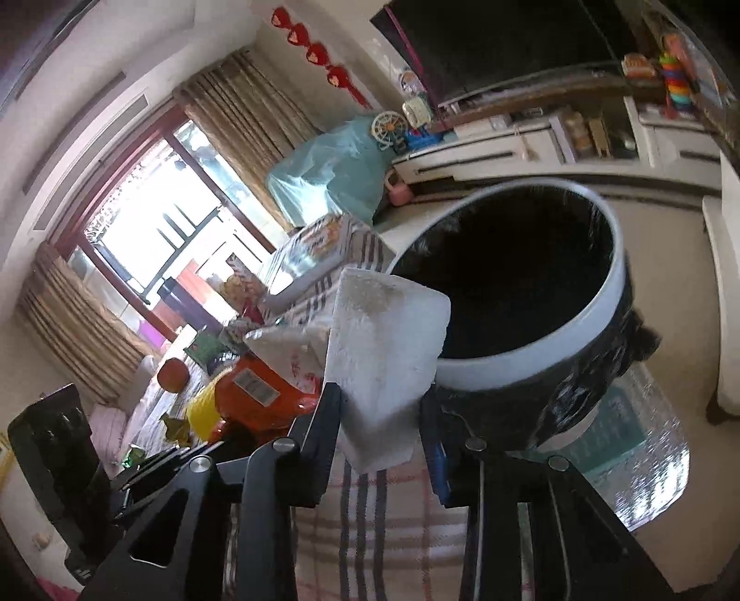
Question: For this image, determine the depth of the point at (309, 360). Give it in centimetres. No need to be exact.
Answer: Approximately 23 centimetres.

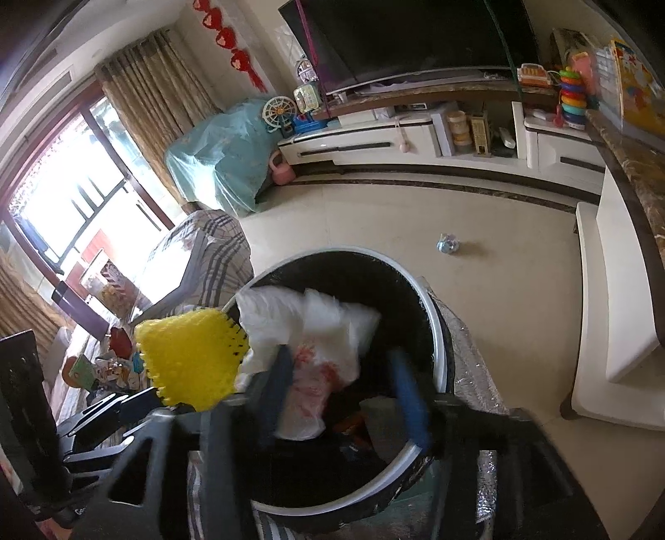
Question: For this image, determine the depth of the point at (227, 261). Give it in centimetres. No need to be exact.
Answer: Approximately 40 centimetres.

